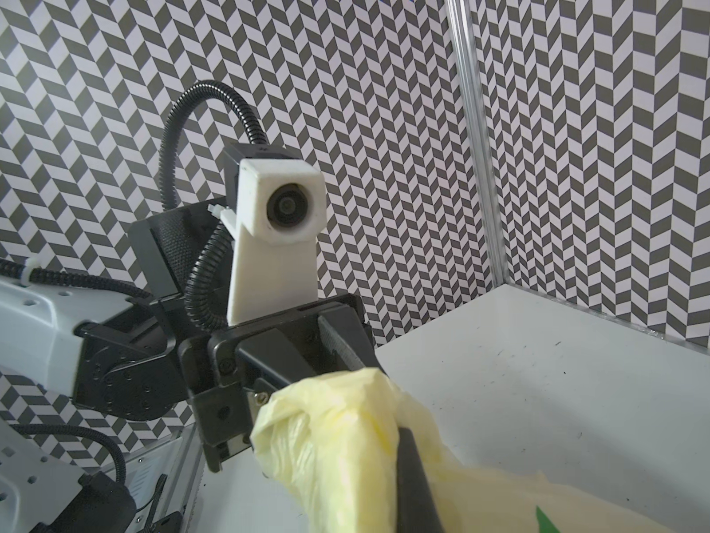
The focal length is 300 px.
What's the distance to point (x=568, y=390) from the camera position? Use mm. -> Estimated at 376 mm.
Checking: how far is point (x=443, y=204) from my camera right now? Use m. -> 0.699 m.
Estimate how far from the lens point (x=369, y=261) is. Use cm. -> The depth is 68.1 cm.
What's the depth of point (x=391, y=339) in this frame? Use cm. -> That's 72.8 cm.
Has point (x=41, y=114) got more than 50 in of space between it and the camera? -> No
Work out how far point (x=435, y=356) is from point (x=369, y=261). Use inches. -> Somewhere around 9.6 in.
